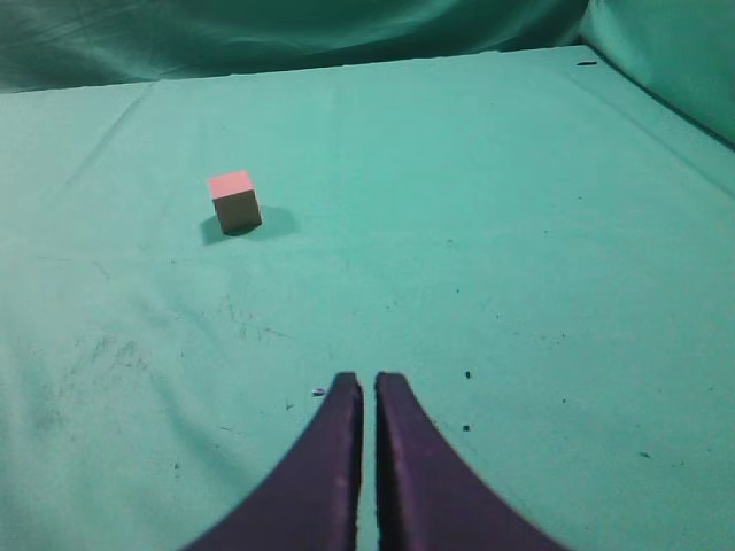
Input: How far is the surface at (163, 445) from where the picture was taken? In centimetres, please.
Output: 27.6
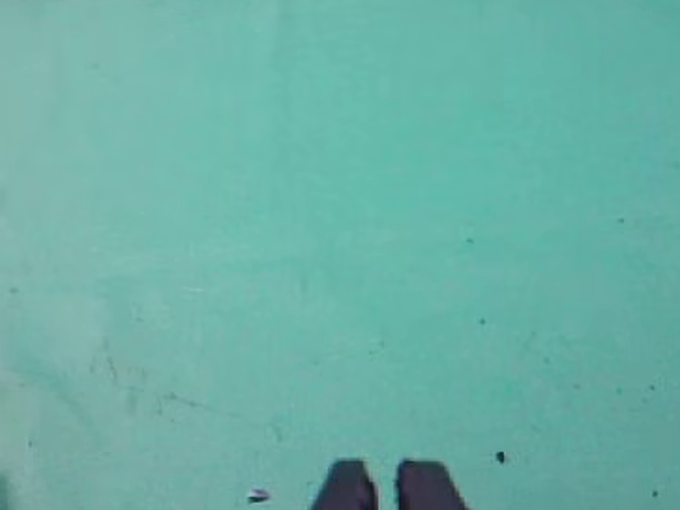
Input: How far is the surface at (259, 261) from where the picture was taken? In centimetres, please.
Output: 39.2
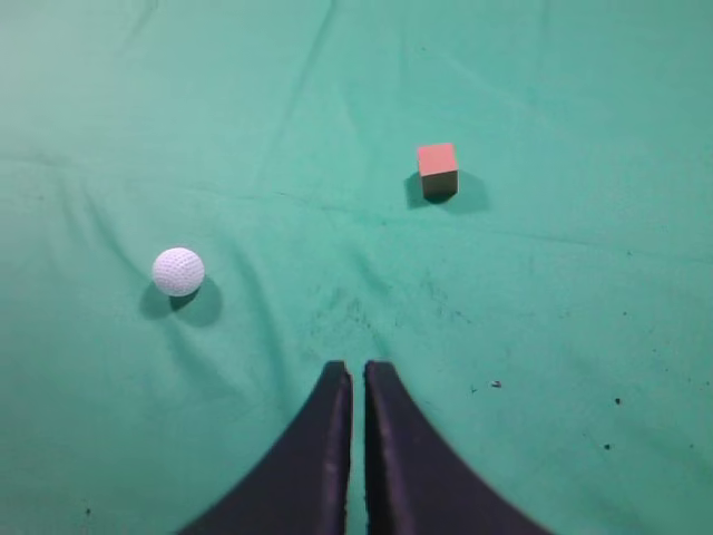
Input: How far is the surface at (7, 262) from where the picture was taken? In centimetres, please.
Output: 52.8
